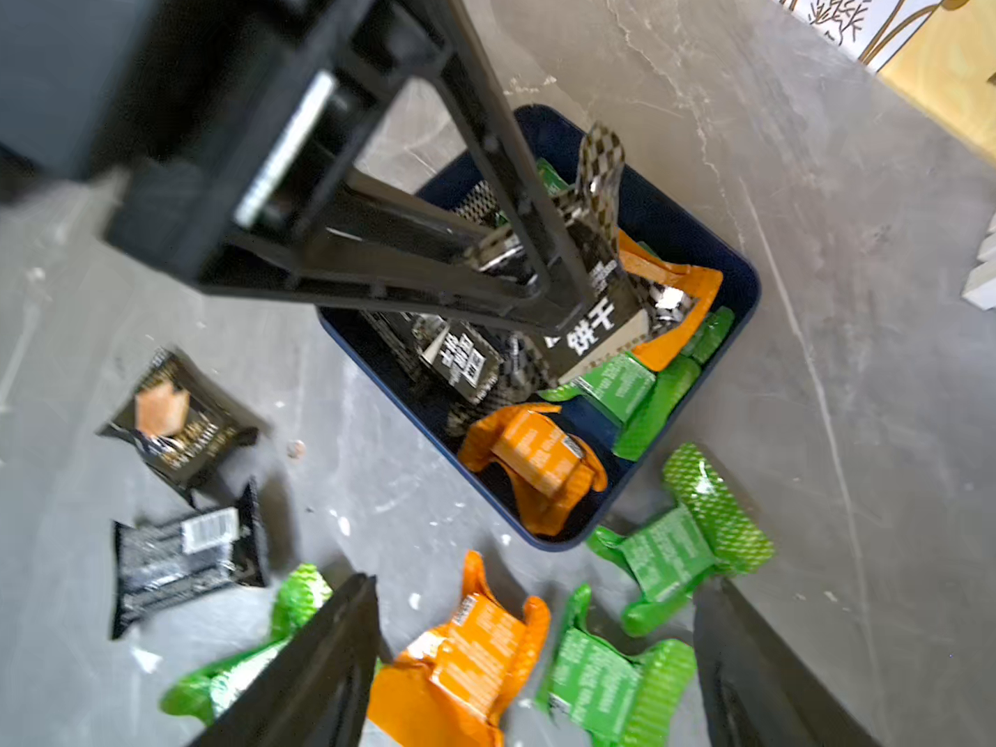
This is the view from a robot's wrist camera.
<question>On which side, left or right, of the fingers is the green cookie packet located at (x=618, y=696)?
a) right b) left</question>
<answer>a) right</answer>
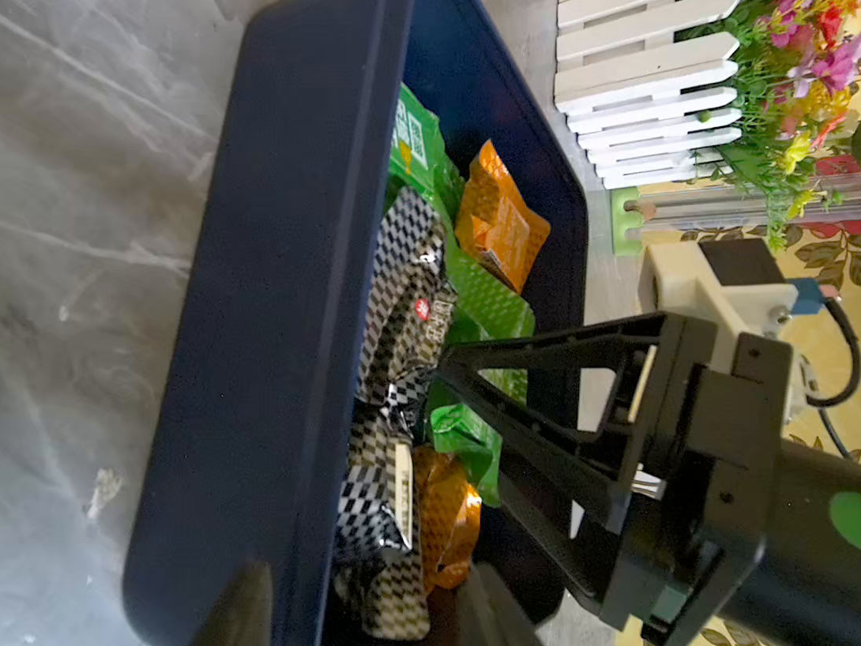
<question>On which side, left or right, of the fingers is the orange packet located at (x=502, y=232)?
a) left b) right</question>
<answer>b) right</answer>
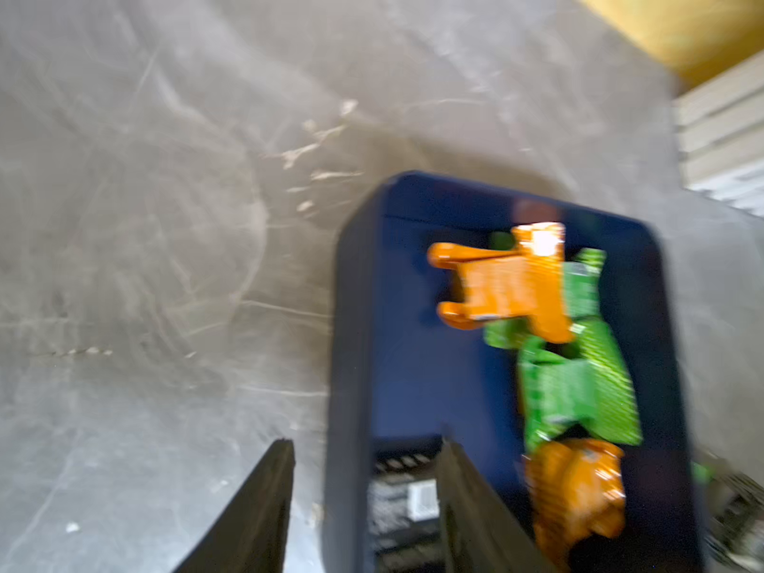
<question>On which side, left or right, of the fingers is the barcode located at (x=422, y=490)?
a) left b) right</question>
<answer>b) right</answer>
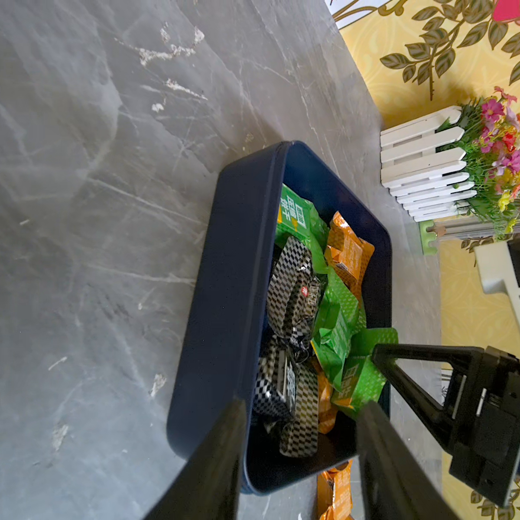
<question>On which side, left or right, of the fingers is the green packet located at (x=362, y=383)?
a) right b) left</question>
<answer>a) right</answer>
